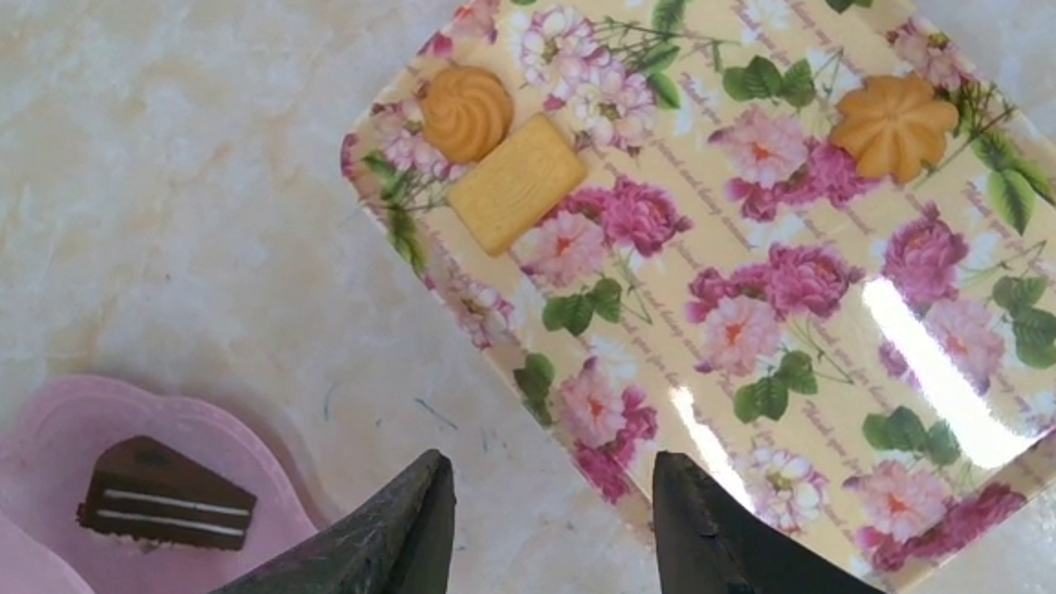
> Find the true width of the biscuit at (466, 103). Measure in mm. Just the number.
39
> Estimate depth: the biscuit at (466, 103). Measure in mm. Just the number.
336
